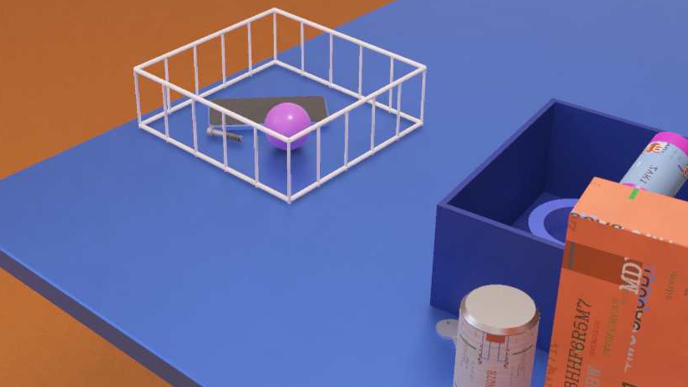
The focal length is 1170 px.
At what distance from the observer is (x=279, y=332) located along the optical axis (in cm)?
112.1

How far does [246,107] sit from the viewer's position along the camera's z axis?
1.48 meters

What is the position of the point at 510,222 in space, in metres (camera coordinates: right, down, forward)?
(0.182, 0.031, 1.270)

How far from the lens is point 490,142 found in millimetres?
1435

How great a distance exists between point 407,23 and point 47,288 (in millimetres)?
751

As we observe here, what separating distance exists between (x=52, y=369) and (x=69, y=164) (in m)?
0.72

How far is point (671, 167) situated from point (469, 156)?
0.32m

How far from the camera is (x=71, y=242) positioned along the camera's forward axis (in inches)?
48.88

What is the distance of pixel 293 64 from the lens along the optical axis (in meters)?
1.61

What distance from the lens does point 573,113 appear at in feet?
4.16

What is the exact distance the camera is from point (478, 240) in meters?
1.09

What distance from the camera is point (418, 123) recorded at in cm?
145.9

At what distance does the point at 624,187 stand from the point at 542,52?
87.8 cm

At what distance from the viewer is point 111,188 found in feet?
4.37

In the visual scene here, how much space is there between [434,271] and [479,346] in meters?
0.19

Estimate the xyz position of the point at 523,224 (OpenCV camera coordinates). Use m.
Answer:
(0.197, 0.034, 1.278)

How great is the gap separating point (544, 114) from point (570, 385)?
475 mm

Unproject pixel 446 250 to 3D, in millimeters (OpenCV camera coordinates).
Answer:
(98, 55, 1115)
